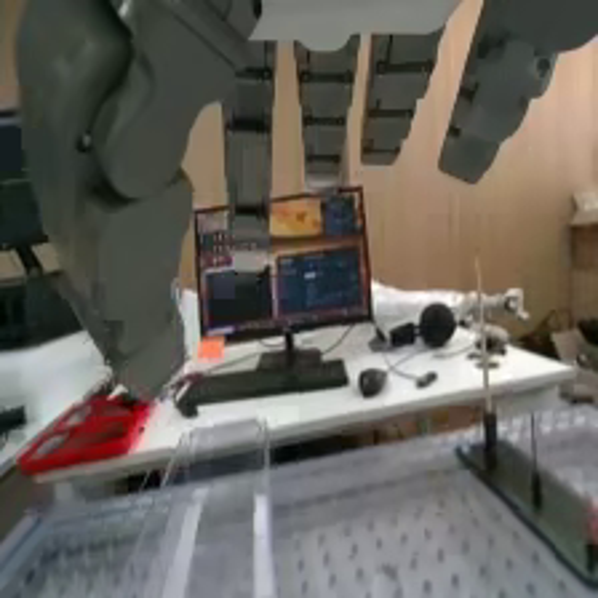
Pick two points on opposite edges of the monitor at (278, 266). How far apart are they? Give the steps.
Real size ≈ 50.9 cm
Edges: (199, 278), (366, 254)
Apparent size = √((366 − 199)² + (278 − 254)²) = 169 px
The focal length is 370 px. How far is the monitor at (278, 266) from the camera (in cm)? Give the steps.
Distance = focal length × real size ÷ apparent size = 370 × 50.9 ÷ 169 = 111.4 cm
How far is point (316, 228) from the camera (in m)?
1.117
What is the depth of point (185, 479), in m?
0.429
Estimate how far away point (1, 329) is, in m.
0.951
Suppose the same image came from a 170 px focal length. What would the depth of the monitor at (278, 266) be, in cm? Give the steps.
Distance = focal length × real size ÷ apparent size = 170 × 50.9 ÷ 169 = 51.2 cm
